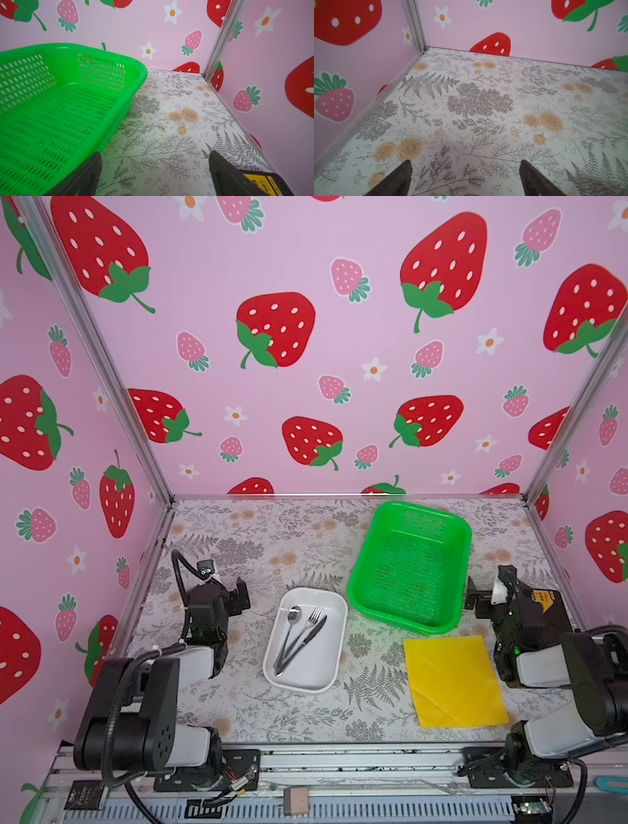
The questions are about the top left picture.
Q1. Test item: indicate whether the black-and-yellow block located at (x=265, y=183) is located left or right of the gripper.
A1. Looks like right.

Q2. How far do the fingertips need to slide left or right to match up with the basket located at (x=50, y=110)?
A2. Something like 22.2 cm left.

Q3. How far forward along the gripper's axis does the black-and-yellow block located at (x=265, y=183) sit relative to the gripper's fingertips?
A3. 2.6 cm more.

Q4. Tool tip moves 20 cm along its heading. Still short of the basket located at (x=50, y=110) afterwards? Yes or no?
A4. no

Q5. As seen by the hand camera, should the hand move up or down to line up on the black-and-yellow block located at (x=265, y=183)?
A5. Down, as the camera sees it.

